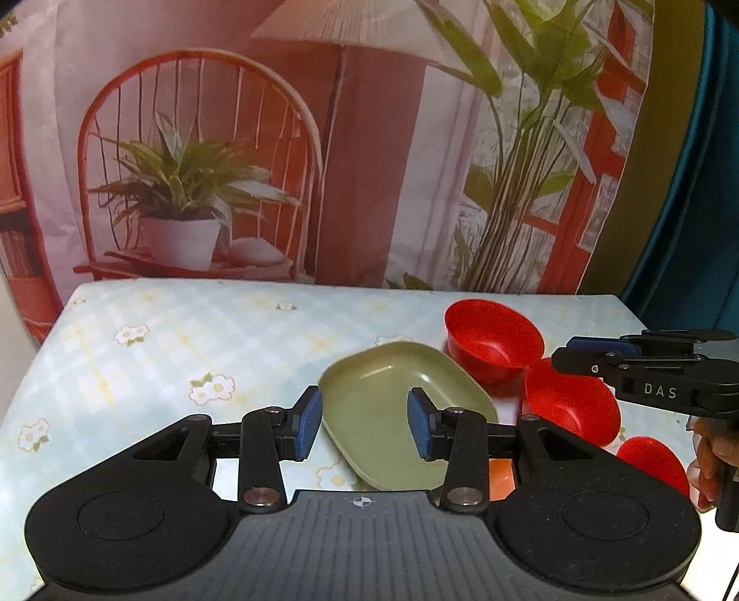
distance to pixel [412, 183] minus distance to pixel [264, 367]	13.2 cm
distance camera to pixel [76, 255]	46.8 cm
3D distance between pixel [264, 367] and pixel [227, 119]	32.7 cm
closer: pixel [227, 119] or pixel [308, 476]	pixel [308, 476]
